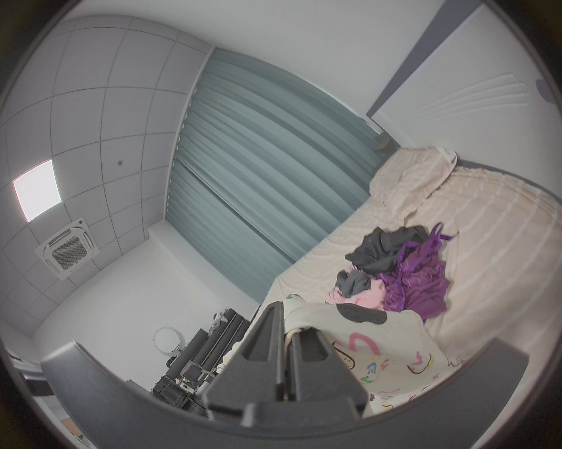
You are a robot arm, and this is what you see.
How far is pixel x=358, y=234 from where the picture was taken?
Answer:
90 cm
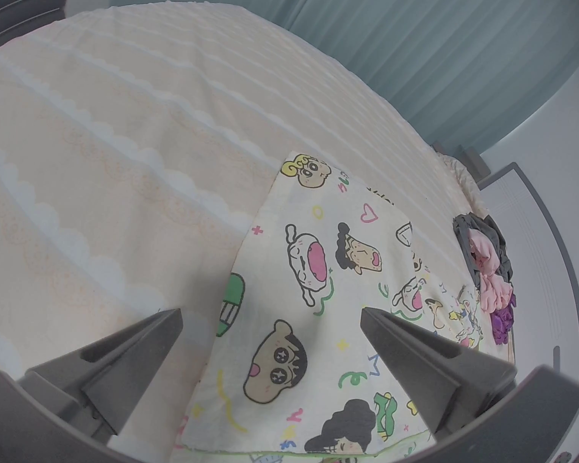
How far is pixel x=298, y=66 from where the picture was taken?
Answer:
39 cm
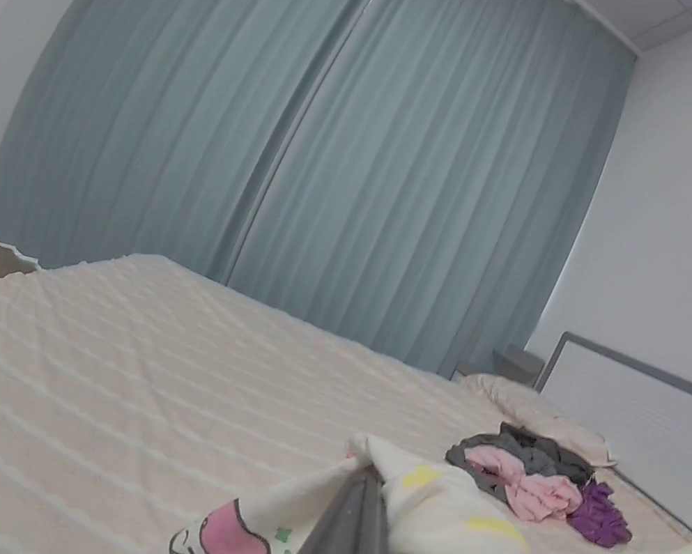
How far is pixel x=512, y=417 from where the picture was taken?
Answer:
127 cm
